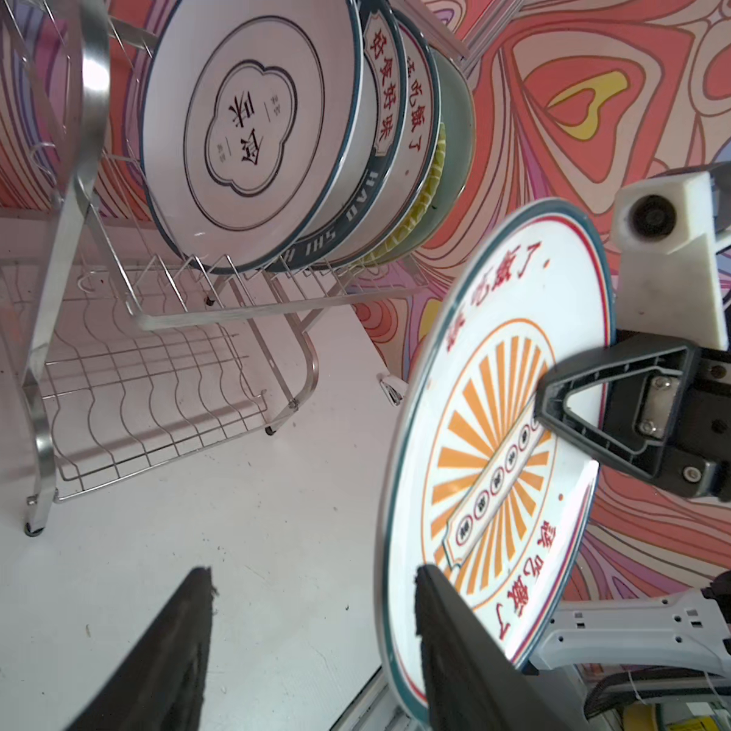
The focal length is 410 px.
L/R of the white plate located at 252,89 w.r.t. gripper	Left
forward distance from fingertips along the gripper's axis to the white plate located at 252,89	11 inches
